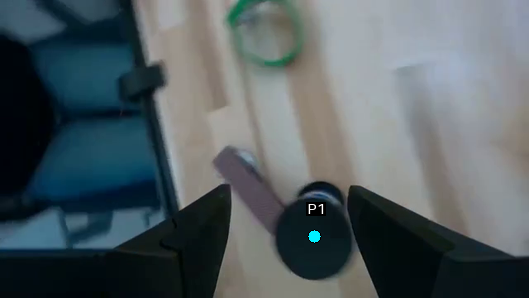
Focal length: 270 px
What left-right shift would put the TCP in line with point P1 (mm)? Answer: 16 right
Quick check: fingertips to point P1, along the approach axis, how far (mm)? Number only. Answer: 24
